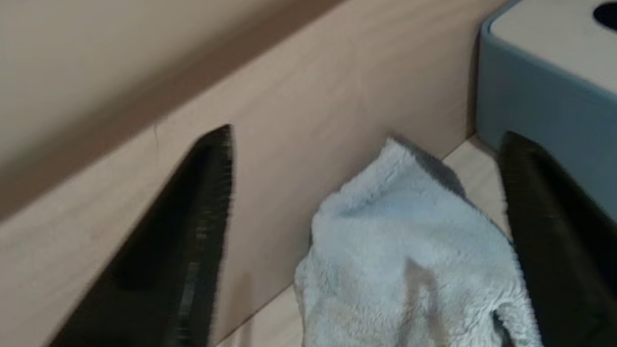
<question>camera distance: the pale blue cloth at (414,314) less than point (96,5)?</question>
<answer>no</answer>
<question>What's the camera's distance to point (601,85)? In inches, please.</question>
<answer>Close to 8.8 in.</answer>
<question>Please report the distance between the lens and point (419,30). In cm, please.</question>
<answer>About 23.8 cm from the camera.</answer>
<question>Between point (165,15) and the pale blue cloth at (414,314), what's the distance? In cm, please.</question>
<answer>It's about 15.3 cm.</answer>
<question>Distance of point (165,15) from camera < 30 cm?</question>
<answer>yes</answer>
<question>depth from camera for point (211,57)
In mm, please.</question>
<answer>Estimated at 190 mm.</answer>
